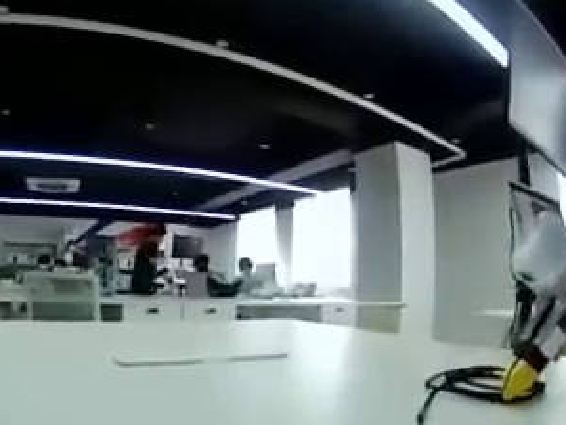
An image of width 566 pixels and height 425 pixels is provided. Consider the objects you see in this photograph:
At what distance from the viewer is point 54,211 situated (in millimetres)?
5274

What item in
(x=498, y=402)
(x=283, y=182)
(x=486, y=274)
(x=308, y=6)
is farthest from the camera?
(x=283, y=182)

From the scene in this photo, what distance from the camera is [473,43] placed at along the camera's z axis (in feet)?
9.936

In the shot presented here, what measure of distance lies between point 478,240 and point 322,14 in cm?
360.5

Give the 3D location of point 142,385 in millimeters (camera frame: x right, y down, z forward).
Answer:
(-159, 198, 413)

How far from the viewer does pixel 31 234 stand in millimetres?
5061

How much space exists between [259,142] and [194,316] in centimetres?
290.9

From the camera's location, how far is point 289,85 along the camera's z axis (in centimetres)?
382.3

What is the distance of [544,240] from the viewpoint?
385 mm

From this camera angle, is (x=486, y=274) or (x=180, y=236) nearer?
(x=486, y=274)

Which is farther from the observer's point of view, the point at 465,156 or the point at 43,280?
the point at 465,156

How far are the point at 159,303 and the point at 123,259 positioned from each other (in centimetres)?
313.6

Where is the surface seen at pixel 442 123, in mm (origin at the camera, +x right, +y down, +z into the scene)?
(1935, -1110, 4512)

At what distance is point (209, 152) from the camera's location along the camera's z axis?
5172 mm

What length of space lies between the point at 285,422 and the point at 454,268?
536.6 centimetres

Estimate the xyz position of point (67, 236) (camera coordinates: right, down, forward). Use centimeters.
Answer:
(-311.9, 27.3, 529.2)

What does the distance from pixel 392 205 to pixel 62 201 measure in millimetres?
4555

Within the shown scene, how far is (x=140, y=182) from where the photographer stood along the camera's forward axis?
5708 mm

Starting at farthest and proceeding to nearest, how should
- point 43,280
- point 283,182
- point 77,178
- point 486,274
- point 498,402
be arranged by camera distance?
point 283,182 → point 77,178 → point 486,274 → point 43,280 → point 498,402

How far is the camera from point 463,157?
5309mm

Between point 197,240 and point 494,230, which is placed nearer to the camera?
point 494,230

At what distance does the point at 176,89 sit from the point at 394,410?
3.769 metres

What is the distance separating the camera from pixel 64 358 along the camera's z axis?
507 mm
